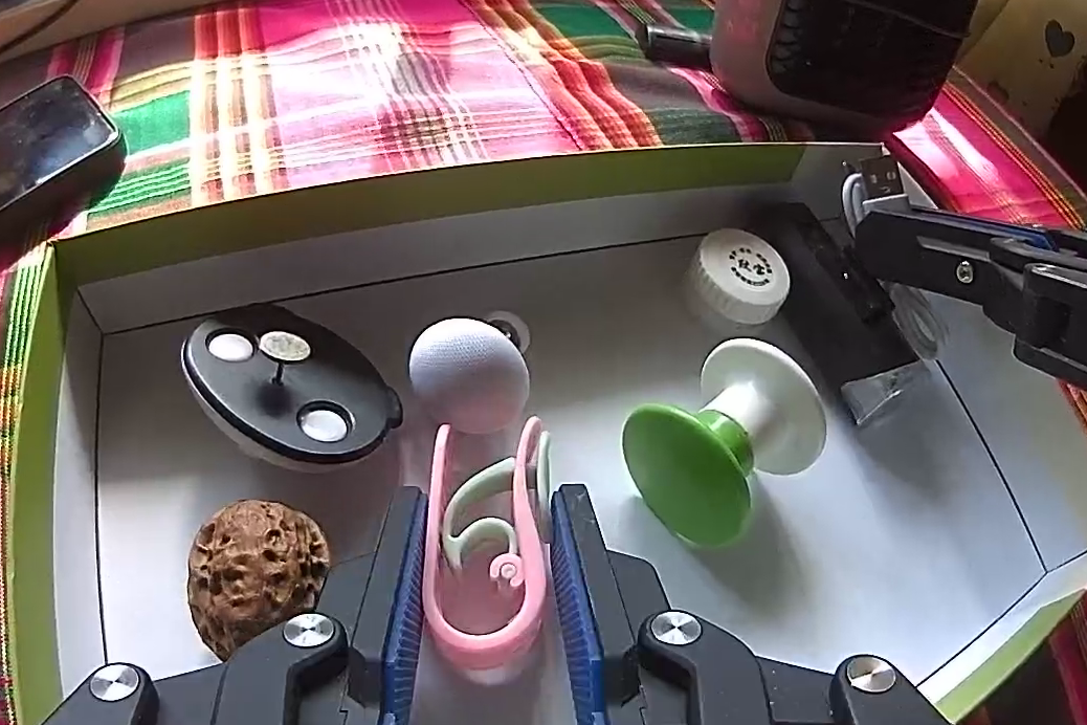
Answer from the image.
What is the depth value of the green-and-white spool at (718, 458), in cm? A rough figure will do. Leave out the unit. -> 11
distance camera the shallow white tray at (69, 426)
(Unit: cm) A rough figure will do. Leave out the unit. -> 12
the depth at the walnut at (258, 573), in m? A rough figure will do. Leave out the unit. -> 0.09
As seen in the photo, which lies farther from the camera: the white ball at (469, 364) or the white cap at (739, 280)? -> white cap
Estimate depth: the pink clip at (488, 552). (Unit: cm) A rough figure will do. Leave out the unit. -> 11
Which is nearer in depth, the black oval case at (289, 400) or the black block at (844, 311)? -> black oval case
